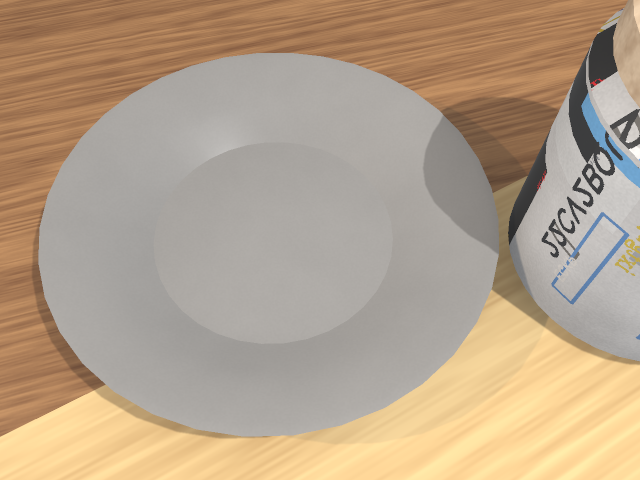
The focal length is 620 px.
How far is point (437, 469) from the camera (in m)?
0.18
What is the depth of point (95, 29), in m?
0.28
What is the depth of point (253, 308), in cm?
20.0
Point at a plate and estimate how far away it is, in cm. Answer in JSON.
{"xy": [268, 244], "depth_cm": 21.3}
